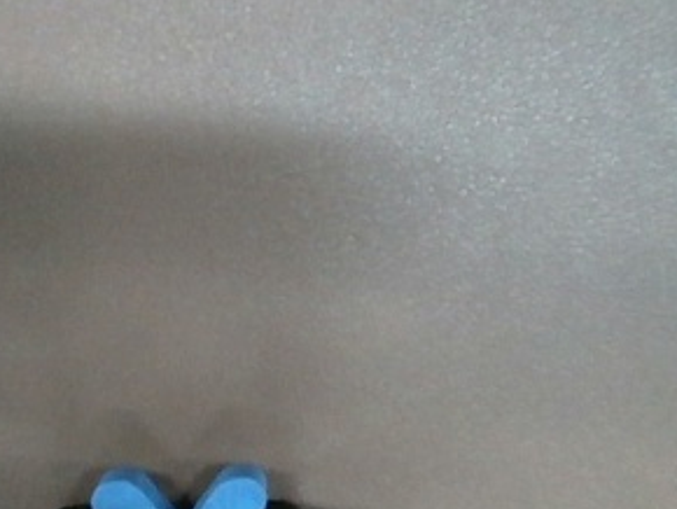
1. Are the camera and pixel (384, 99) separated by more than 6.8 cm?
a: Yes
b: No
a
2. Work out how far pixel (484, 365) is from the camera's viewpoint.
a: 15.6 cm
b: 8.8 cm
a
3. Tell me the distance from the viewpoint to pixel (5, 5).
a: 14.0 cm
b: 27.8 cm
a
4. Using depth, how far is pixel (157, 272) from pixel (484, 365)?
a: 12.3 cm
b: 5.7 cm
b
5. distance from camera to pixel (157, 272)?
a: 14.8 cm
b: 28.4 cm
a
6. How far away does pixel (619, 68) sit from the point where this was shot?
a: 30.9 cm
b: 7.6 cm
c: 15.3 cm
c
